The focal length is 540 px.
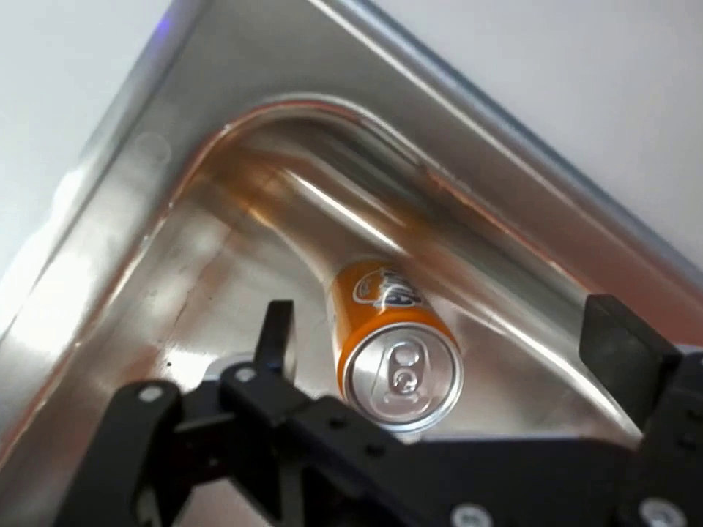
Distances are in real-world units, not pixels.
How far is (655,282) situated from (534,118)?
83 millimetres

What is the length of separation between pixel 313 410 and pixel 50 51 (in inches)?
6.21

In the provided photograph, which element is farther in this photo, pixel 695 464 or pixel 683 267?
pixel 683 267

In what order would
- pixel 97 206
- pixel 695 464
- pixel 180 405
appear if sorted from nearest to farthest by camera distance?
pixel 695 464
pixel 180 405
pixel 97 206

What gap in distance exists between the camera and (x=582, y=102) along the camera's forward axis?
20.6 centimetres

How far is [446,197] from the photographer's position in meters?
0.212

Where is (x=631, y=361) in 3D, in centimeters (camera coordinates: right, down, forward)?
(7.0, 2.4, 13.6)

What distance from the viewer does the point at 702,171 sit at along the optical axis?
0.219 m

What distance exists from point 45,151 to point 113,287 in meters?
0.056

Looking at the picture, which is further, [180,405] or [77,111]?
[77,111]

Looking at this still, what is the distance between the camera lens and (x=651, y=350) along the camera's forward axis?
12.9 centimetres

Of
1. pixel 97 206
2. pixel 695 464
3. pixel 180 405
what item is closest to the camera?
pixel 695 464

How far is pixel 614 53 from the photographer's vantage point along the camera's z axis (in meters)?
0.204

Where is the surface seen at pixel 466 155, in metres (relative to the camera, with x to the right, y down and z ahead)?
(0.043, -0.040, 0.200)

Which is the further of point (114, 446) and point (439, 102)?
point (439, 102)

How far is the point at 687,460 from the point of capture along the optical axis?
8.4 centimetres

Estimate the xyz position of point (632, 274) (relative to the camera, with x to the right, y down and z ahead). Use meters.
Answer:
(0.112, 0.005, 0.218)

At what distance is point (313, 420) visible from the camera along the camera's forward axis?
9.3cm

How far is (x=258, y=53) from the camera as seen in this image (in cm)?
17.9

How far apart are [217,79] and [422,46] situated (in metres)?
0.073

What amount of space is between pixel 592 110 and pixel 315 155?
10.7 centimetres

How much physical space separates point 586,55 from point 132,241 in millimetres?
176

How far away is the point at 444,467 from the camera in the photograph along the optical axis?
0.083 metres
